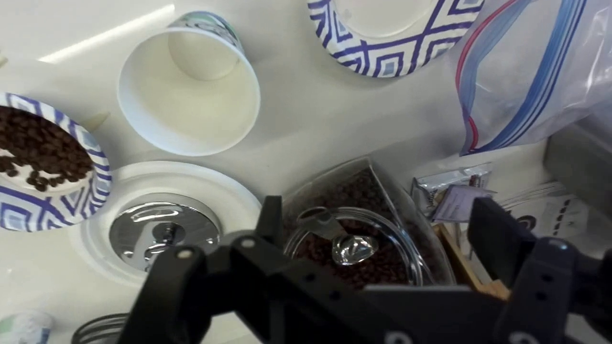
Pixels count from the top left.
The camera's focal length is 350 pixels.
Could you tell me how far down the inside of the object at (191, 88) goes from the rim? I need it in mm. 109 mm
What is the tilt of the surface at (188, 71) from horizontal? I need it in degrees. 12°
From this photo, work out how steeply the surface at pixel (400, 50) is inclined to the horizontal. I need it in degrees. 62°
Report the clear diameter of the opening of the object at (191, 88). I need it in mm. 80 mm
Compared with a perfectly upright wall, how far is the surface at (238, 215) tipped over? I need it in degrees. 74°
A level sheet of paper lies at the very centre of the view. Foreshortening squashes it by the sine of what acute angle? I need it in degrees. 52°
